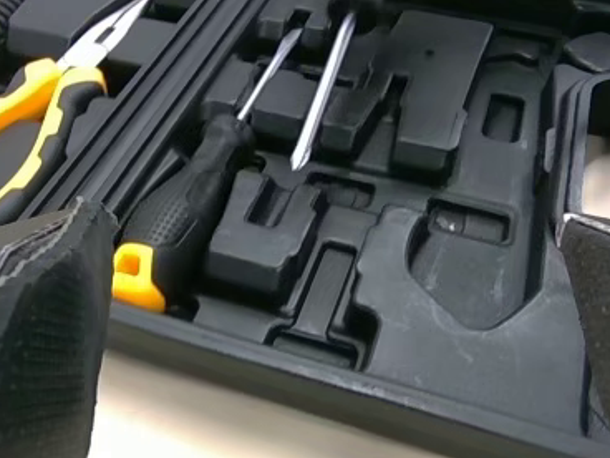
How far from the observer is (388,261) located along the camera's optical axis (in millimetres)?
195

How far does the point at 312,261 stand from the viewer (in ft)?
0.68

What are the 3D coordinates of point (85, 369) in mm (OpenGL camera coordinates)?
(-28, -18, -80)

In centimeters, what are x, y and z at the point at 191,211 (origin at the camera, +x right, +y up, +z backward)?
(-3.6, 0.5, -20.6)

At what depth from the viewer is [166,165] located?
229 millimetres

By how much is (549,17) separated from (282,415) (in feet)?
0.73

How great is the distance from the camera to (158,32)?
0.28 meters

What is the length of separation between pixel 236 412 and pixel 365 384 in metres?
0.04

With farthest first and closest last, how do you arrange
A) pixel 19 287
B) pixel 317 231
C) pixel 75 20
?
1. pixel 75 20
2. pixel 317 231
3. pixel 19 287

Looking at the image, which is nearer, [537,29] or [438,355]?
[438,355]

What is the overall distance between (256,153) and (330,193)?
0.109ft

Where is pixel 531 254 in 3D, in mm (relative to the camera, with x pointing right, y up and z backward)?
(71, -8, -208)

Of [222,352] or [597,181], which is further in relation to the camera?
[597,181]

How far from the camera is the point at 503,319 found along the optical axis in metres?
0.19

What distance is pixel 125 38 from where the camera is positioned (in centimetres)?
27.3

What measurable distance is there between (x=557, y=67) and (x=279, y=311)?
0.508 ft

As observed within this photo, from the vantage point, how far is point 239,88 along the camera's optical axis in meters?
0.26

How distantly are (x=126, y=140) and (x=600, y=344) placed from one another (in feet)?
0.59

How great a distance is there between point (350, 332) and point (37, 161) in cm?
12.0

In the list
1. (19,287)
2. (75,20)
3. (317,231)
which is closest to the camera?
(19,287)

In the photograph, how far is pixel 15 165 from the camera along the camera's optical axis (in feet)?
0.74

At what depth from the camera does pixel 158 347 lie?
0.579 feet

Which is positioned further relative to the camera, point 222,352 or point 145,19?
point 145,19
